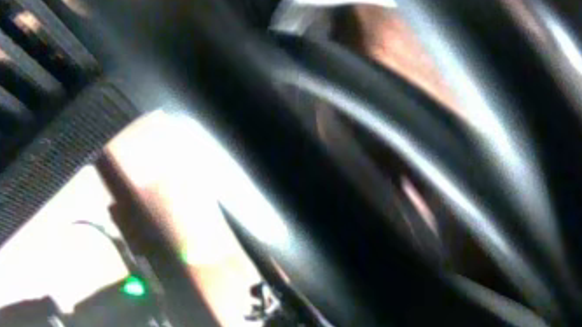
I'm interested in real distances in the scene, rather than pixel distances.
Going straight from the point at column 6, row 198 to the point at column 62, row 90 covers 0.7 inches.
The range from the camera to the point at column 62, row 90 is 2.7 inches.
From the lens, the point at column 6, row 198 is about 2.9 inches away.
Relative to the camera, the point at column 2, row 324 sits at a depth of 17.5 inches.
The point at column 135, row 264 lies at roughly 19.2 inches from the camera.
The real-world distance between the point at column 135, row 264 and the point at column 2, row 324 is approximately 4.1 inches.
